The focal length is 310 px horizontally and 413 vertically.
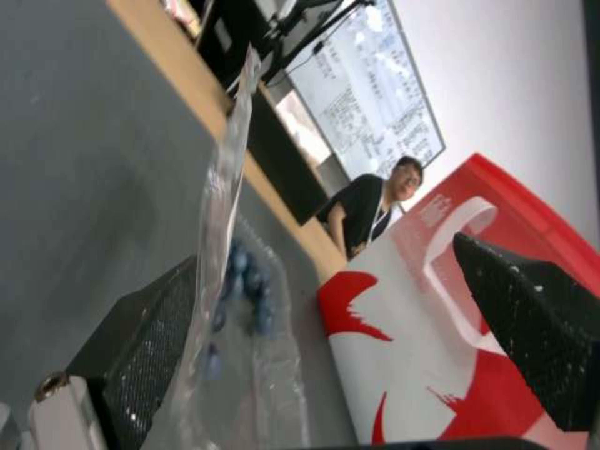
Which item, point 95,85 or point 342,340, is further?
point 342,340

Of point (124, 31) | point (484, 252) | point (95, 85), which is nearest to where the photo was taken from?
point (484, 252)

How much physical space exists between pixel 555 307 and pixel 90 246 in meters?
0.216

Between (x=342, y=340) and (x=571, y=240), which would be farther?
(x=342, y=340)

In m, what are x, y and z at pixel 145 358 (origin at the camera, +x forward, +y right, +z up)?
(0.079, -0.040, -0.025)

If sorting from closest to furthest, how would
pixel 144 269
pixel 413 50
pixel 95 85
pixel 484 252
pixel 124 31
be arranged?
pixel 484 252, pixel 144 269, pixel 95 85, pixel 124 31, pixel 413 50

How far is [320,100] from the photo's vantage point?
2.789 meters

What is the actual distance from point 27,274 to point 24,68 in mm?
129

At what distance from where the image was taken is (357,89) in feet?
9.062

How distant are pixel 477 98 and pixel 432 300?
3.054m

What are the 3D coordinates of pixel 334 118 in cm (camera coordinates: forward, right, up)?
(286.7, 32.6, 80.0)

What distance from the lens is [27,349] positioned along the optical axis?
0.130 m

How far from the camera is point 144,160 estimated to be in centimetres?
27.3

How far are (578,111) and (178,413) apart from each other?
154.58 inches

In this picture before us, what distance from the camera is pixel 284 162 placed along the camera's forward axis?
590 mm

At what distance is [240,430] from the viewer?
21.1 centimetres

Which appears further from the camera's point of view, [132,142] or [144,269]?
[132,142]

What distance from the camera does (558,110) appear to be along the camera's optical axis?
9.453ft

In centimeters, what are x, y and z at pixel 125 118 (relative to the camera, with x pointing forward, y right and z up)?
(27.9, -16.1, 7.9)

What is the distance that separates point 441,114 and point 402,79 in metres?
0.472

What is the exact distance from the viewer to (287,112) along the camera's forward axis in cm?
60.1

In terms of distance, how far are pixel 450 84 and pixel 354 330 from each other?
9.577 feet

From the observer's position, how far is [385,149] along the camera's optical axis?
301.0 centimetres
